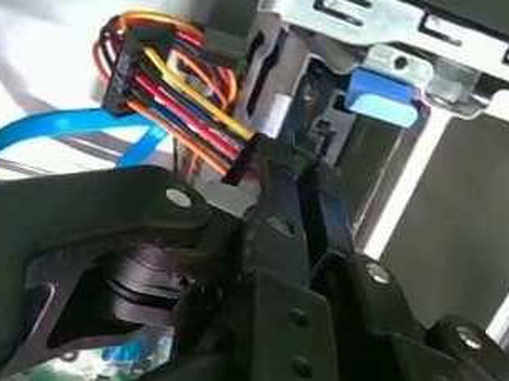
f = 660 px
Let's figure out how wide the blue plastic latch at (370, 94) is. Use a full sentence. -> Side to side, the width of the blue plastic latch at (370, 94) is about 0.4 inches.
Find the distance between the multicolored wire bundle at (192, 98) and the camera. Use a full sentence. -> The multicolored wire bundle at (192, 98) lies at roughly 6.4 inches from the camera.
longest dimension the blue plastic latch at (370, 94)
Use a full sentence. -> Measured end to end, the blue plastic latch at (370, 94) is approximately 0.7 inches.
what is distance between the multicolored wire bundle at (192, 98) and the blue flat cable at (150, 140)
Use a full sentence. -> In the real scene, the multicolored wire bundle at (192, 98) and the blue flat cable at (150, 140) are separated by 3.6 inches, point to point.
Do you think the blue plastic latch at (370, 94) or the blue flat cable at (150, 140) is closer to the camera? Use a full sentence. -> In this photo, of the blue plastic latch at (370, 94) and the blue flat cable at (150, 140), the one closer to the camera is the blue plastic latch.
